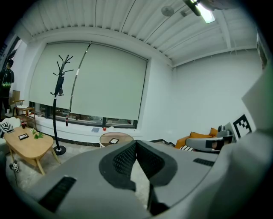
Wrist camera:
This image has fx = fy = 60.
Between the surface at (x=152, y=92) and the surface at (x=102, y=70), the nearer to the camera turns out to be the surface at (x=102, y=70).
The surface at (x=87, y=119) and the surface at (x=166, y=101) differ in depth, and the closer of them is the surface at (x=87, y=119).
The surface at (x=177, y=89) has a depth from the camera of 1.9m.
